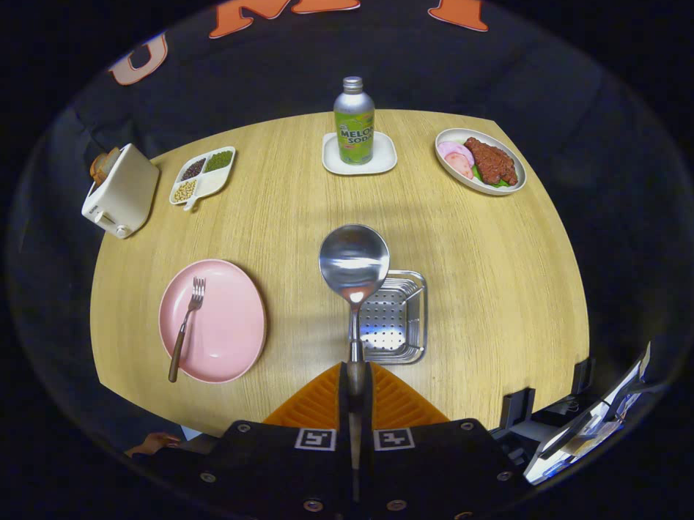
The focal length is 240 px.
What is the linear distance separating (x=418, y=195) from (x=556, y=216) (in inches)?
12.38

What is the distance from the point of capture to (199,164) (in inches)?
17.80

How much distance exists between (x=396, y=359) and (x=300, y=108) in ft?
2.298

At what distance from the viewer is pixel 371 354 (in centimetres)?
29.0

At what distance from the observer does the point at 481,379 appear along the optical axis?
0.860ft

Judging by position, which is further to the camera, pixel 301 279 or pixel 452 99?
pixel 452 99

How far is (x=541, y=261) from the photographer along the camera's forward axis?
0.317m

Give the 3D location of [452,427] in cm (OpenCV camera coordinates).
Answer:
(3.7, 6.9, 5.9)

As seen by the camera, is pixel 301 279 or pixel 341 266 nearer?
pixel 341 266

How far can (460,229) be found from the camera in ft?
1.153

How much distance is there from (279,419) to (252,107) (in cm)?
75.0

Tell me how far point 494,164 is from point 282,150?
43.4 cm

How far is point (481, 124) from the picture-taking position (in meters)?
0.460

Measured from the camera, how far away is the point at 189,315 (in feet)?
1.036

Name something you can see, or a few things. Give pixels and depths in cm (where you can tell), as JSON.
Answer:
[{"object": "wire cutlery holder", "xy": [397, 318]}, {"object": "spoon", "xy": [354, 288], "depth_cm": 14.4}, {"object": "white toaster", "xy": [122, 190]}, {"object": "white coaster", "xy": [384, 156], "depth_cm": 41.7}, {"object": "pink plate", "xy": [212, 321], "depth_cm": 32.1}, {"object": "wooden table", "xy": [481, 274], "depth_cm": 32.1}]

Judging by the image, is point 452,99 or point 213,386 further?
point 452,99

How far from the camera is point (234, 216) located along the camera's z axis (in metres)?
0.394

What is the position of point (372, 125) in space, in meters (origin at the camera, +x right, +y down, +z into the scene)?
(0.038, -0.245, 0.323)
